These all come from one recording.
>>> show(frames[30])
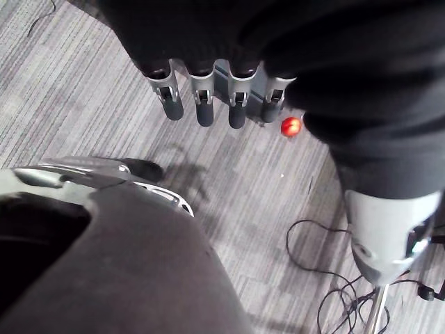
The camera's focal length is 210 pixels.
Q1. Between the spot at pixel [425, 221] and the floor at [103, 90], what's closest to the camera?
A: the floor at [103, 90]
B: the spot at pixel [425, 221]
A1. B

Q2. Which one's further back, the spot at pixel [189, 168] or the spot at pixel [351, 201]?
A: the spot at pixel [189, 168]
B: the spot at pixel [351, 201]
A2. A

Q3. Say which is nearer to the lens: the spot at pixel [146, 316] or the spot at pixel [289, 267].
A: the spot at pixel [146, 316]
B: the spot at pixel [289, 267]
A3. A

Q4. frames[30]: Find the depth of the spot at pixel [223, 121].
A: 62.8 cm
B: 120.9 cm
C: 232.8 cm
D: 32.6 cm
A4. A

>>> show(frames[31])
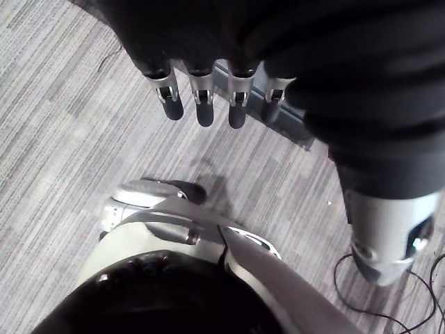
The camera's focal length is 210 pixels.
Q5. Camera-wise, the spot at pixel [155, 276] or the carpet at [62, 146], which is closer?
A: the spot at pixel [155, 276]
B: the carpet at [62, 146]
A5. A

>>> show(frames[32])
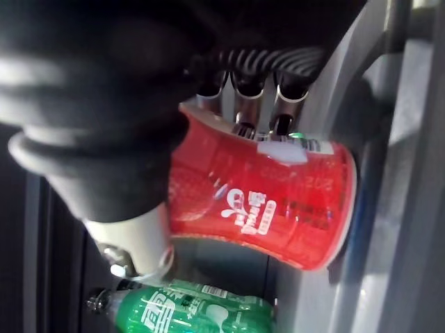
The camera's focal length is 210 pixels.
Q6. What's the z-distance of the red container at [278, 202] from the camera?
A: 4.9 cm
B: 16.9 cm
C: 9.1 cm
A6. C

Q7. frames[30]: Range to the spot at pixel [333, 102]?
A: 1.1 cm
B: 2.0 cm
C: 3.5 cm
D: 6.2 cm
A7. D

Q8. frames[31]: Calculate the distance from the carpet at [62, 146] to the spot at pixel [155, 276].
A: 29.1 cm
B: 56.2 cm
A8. B

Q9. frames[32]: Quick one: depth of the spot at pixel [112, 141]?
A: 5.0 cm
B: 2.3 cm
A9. A

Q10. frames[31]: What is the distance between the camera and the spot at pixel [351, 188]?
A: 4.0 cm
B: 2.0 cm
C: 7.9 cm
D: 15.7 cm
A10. C

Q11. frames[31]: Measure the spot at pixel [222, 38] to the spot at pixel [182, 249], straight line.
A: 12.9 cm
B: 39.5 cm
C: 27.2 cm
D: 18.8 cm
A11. A

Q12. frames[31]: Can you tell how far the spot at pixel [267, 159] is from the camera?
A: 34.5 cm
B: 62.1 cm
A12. B

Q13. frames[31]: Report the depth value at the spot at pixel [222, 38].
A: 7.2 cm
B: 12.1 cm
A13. A

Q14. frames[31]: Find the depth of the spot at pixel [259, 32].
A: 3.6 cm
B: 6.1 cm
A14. B

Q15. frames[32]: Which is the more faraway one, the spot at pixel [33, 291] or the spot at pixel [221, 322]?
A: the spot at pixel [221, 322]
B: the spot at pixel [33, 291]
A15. B

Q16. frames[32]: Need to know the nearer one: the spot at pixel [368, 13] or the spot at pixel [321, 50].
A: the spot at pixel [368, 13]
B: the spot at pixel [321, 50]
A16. B

